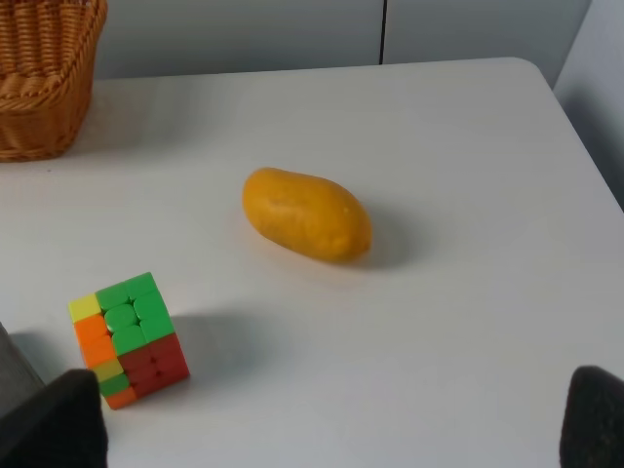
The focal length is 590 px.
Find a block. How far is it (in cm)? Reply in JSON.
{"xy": [13, 363], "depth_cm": 38.3}
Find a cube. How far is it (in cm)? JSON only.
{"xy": [135, 336], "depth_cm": 35.4}
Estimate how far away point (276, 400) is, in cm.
39.3
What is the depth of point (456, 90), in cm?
61.4
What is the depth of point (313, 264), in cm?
46.6
